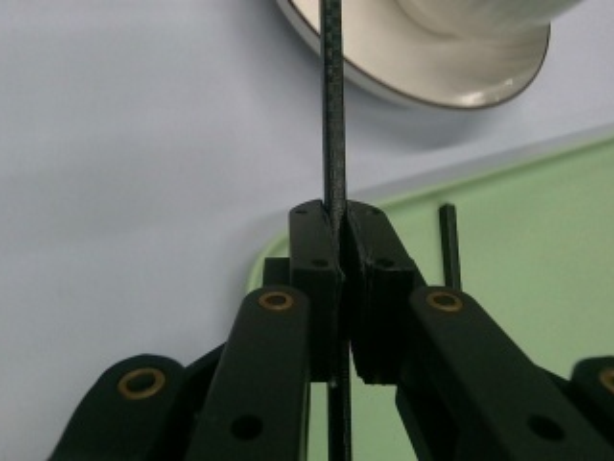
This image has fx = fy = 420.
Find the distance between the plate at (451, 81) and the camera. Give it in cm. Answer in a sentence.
From where the picture was taken, the plate at (451, 81) is about 23.0 cm away.
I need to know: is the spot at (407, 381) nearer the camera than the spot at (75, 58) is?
yes
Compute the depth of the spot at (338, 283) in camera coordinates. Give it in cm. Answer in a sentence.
The photo places the spot at (338, 283) at a depth of 8.2 cm.
